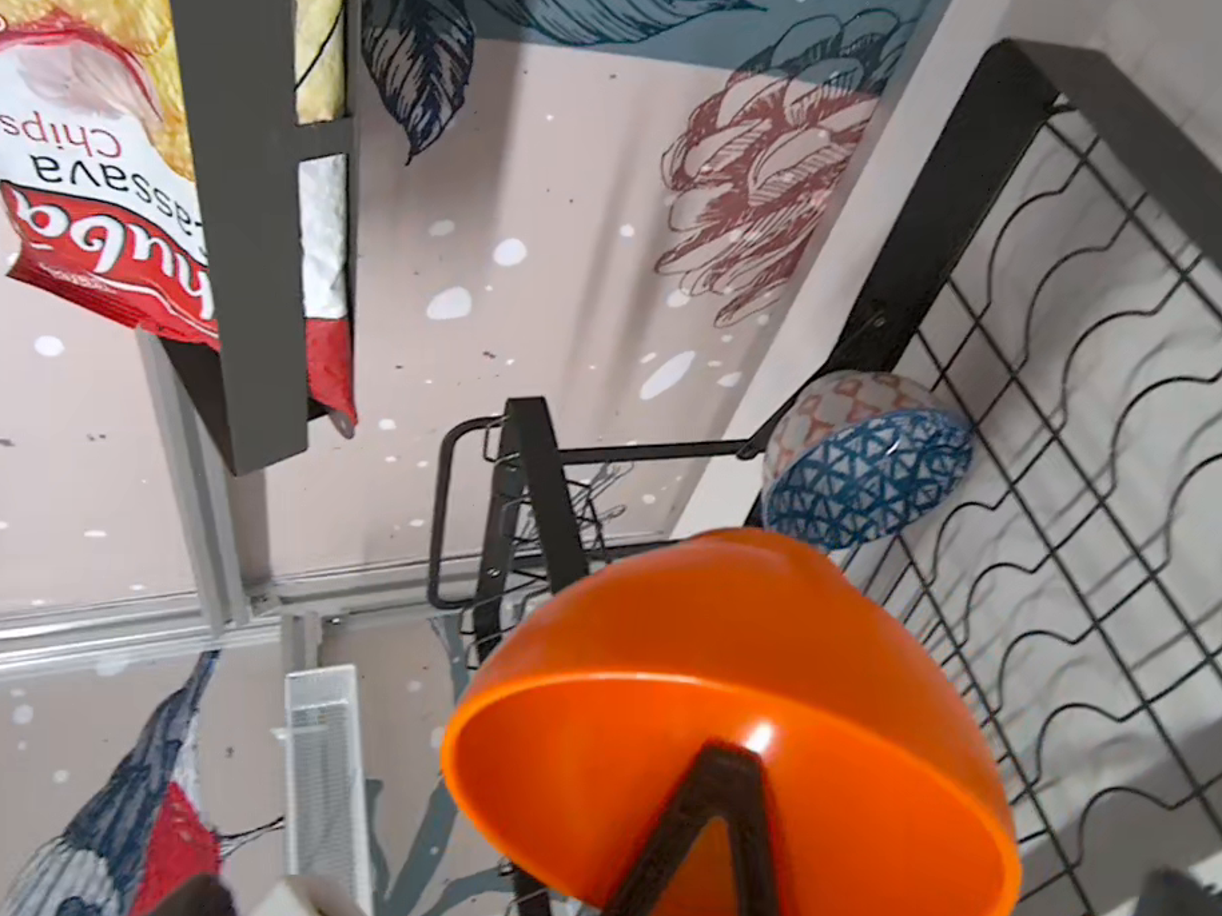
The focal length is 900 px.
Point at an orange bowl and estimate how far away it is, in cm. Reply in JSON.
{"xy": [899, 873], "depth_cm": 21.0}
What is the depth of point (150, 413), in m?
0.64
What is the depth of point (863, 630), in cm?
16.7
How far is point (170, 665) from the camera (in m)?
0.80
